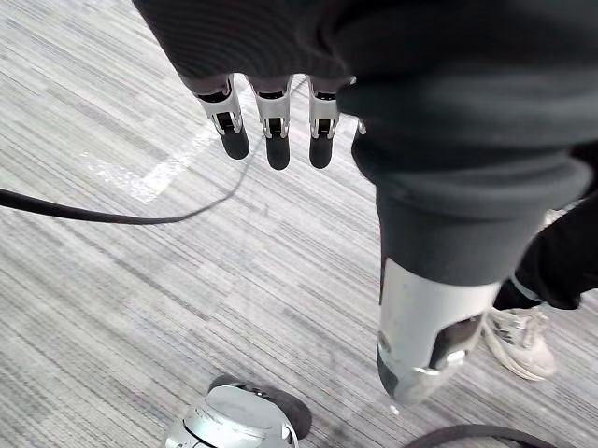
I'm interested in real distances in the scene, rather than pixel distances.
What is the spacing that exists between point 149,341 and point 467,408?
2.035 ft

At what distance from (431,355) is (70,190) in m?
0.80

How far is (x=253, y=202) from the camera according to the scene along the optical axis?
699 mm

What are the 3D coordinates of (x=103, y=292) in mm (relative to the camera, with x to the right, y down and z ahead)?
(-389, 114, 541)

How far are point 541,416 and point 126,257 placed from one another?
0.91 m

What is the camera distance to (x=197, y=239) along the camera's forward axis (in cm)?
62.7

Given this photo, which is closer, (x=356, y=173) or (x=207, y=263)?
(x=207, y=263)

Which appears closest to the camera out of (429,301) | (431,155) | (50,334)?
(431,155)

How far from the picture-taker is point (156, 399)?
18.83 inches

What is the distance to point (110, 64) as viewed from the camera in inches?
32.90

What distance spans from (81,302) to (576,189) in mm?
683

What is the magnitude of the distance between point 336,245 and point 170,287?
1.222ft

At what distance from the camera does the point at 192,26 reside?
0.226 ft

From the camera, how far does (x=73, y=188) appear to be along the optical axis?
63.7cm

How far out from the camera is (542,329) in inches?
25.97

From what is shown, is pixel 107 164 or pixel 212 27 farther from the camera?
pixel 107 164

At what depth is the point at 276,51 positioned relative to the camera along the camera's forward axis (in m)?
0.07

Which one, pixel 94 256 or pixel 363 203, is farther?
pixel 363 203

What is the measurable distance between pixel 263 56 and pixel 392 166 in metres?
0.05

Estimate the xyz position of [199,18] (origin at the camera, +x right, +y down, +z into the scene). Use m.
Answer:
(-0.025, -0.050, 0.066)

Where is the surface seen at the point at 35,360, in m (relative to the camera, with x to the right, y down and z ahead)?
(-0.460, 0.217, 0.473)

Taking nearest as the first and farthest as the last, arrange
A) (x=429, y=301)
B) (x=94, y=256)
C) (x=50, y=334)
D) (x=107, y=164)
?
1. (x=429, y=301)
2. (x=50, y=334)
3. (x=94, y=256)
4. (x=107, y=164)

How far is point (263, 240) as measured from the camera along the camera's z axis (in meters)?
0.65
